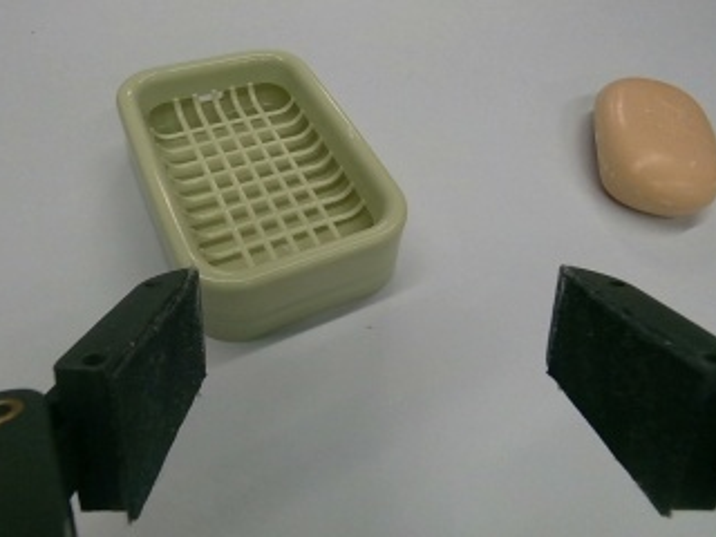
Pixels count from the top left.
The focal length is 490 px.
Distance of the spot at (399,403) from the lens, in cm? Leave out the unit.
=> 16.8
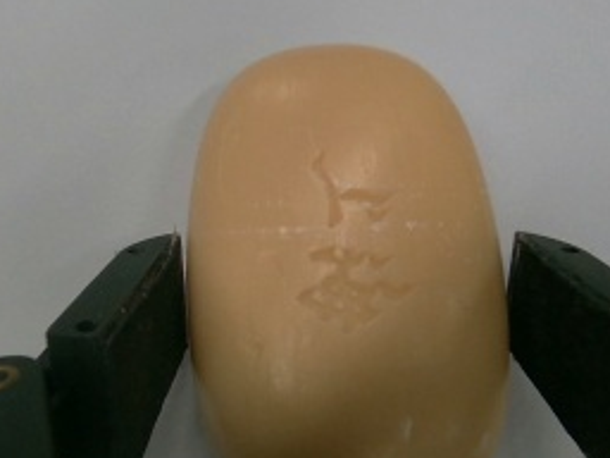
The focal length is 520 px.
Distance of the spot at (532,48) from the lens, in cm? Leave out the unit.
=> 13.1
